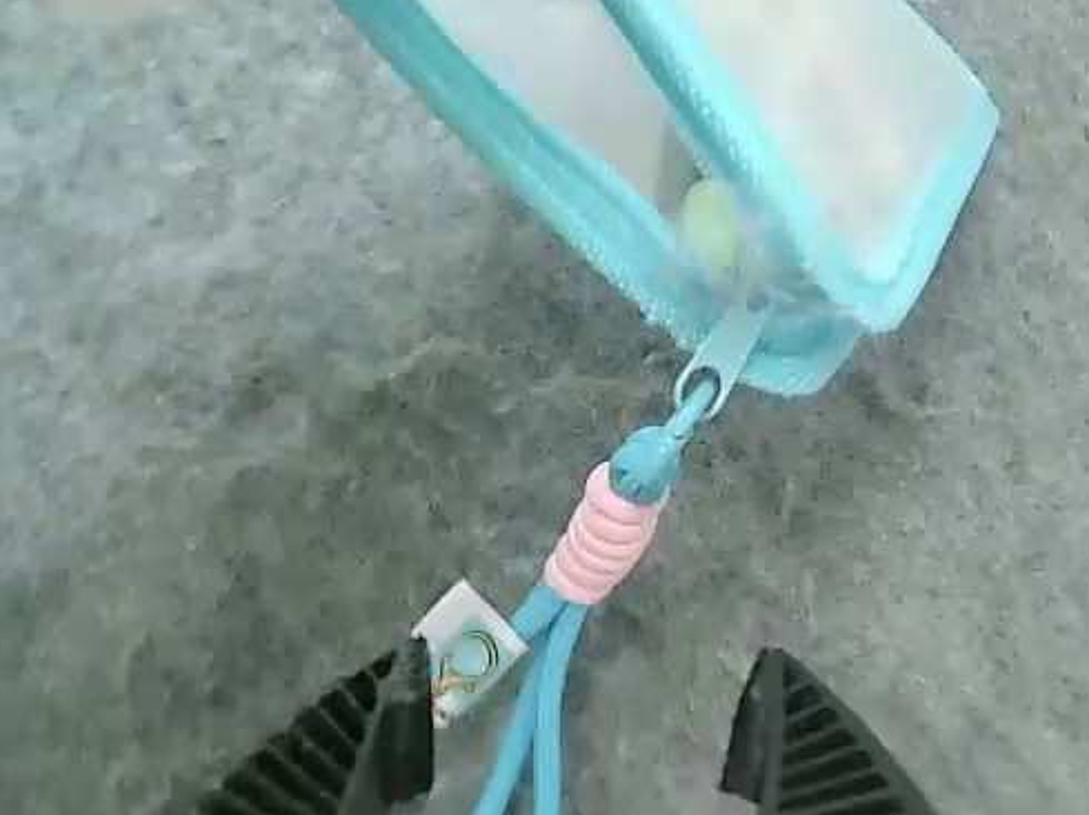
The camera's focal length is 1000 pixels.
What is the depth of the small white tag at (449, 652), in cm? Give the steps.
Actual size ≈ 2.2 cm
Edge pixels: (419, 622), (487, 690)
Apparent size = √((487 - 419)² + (690 - 622)²) = 96 px
Distance = focal length · actual size / apparent size = 1000 · 2.2 / 96 = 22.9 cm
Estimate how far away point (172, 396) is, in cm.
23.6
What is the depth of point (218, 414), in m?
0.237
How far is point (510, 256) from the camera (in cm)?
26.4
